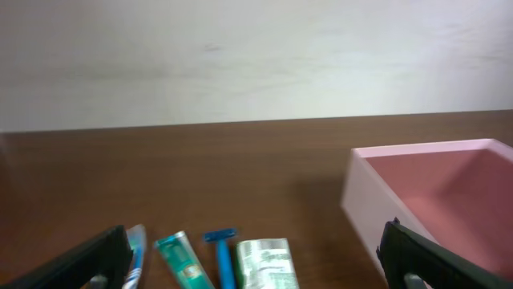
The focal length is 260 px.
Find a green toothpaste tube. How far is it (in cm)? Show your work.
Location: (173, 246)
Endpoints: (172, 271), (196, 258)
Apparent size = sqrt((196 - 172)^2 + (271 - 258)^2) = 27 px
Real size: about 2.8 cm
Distance = focal length * real size / apparent size = 260 * 2.8 / 27 = 27.0 cm
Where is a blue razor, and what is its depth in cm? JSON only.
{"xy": [218, 236], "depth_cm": 31.1}
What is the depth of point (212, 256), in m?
0.297
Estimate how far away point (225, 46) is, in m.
0.540
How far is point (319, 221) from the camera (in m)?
0.342
